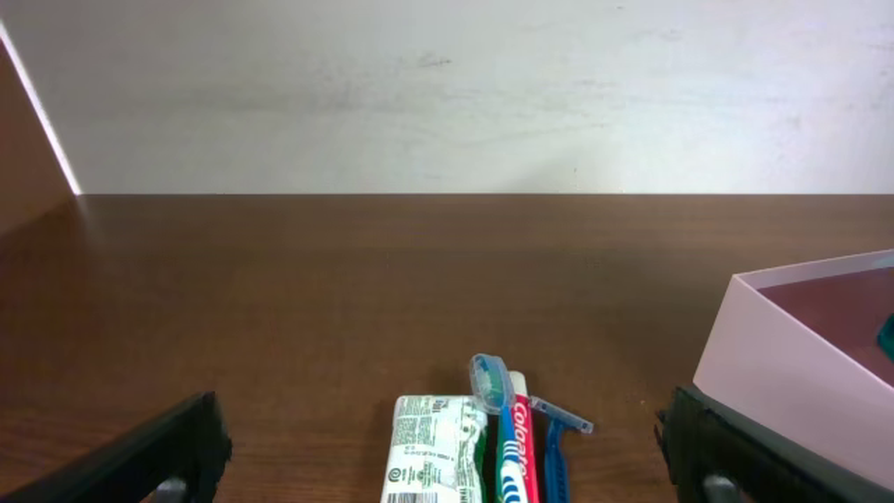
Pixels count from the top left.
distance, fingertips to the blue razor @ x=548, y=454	20.2 cm
